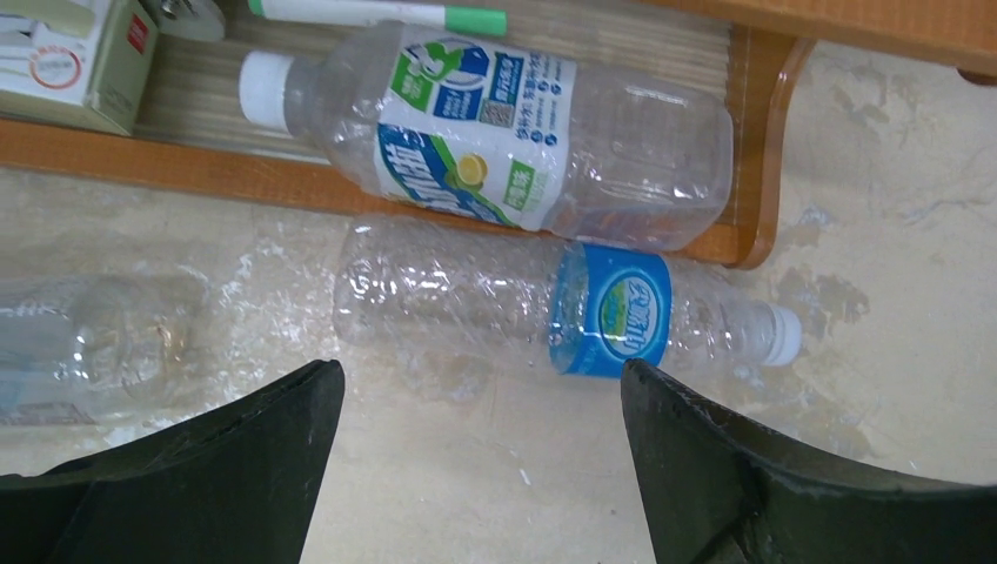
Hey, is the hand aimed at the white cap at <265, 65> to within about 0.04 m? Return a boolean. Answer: false
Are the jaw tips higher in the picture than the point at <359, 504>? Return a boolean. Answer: true
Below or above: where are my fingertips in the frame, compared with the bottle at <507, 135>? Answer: below
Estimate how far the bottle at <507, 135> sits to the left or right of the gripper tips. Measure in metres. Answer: right by 0.008 m
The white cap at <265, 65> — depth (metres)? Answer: 0.198 m
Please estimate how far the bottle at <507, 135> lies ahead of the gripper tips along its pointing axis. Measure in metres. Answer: 0.084 m
